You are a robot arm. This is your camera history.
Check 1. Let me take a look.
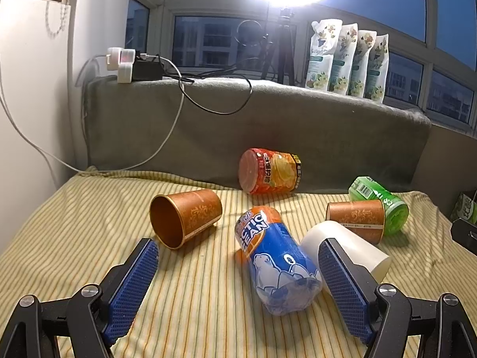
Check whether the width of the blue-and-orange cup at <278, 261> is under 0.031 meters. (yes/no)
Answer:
No.
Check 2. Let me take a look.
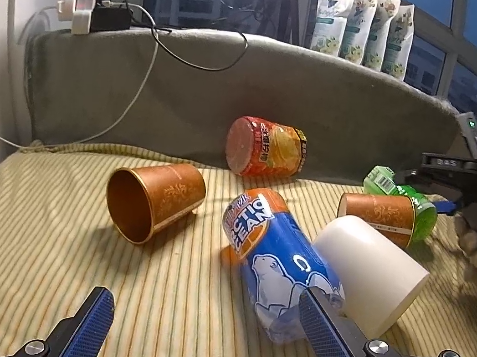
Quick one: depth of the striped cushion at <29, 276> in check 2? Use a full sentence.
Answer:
The range from the camera to the striped cushion at <29, 276> in check 2 is 0.208 meters.
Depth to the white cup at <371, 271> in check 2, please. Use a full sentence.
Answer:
In camera coordinates, the white cup at <371, 271> in check 2 has a depth of 0.178 meters.
